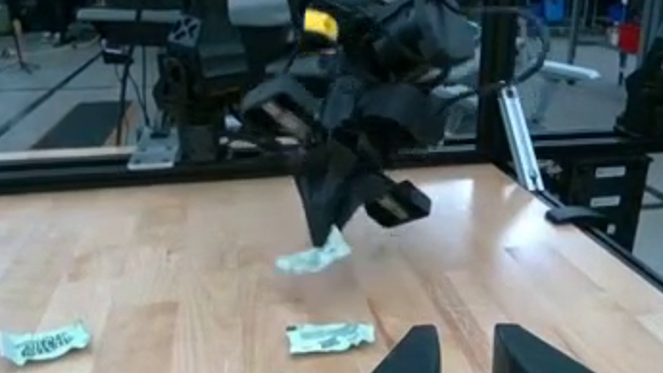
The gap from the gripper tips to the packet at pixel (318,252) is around 422 mm.
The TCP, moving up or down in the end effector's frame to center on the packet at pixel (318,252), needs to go 136 mm down.
